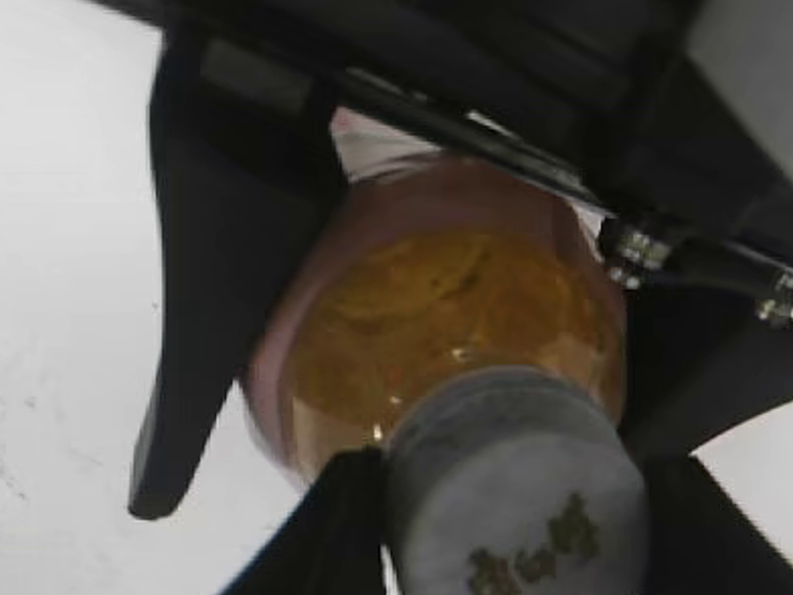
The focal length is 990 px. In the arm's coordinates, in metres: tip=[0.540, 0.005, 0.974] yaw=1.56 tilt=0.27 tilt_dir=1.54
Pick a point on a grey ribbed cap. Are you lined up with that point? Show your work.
Grey ribbed cap: at (514, 539)
Going straight down, the gripper lands at: (519, 535)
Offset right in the picture: about -0.005 m
Offset up in the picture: about 0.012 m
Picture right, in the arm's axes = (cos(yaw), sin(yaw)) = (cos(1.56), sin(1.56)) = (0.011, 1.000)
Picture up, in the arm's axes = (-sin(yaw), cos(yaw)) = (-1.000, 0.011)
Move = offset right * picture right + offset up * picture up = -0.005 * (0.011, 1.000) + 0.012 * (-1.000, 0.011) = (-0.012, -0.005) m
Goal = tip + move = (0.540, 0.005) + (-0.012, -0.005) = (0.528, 0.000) m
Length of the move = sqrt((-0.012)^2 + (-0.005)^2) = 0.013 m
Lined up (within 0.02 m)? 0.013 < 0.02, so yes
